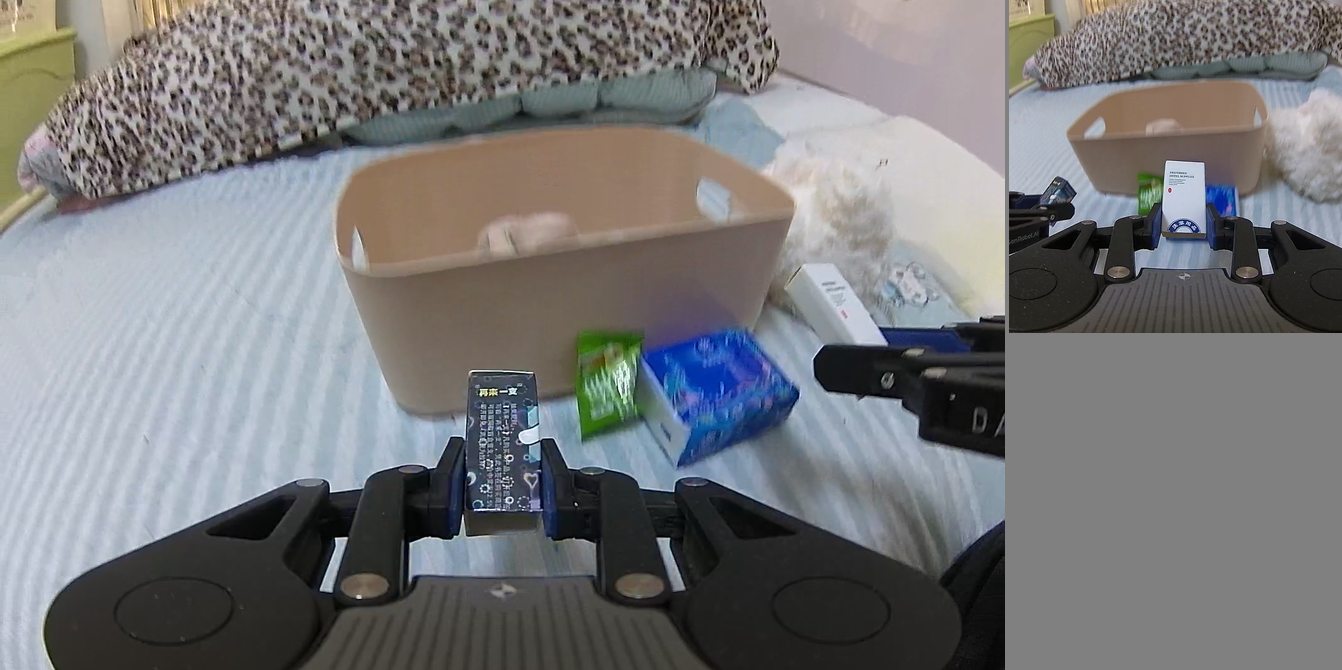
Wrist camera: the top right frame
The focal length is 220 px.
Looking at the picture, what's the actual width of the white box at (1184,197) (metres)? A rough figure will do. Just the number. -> 0.03
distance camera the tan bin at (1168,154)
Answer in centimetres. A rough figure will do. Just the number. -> 27
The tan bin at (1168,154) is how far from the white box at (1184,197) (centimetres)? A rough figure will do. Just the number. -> 13
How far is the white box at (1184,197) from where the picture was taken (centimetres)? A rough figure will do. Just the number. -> 14
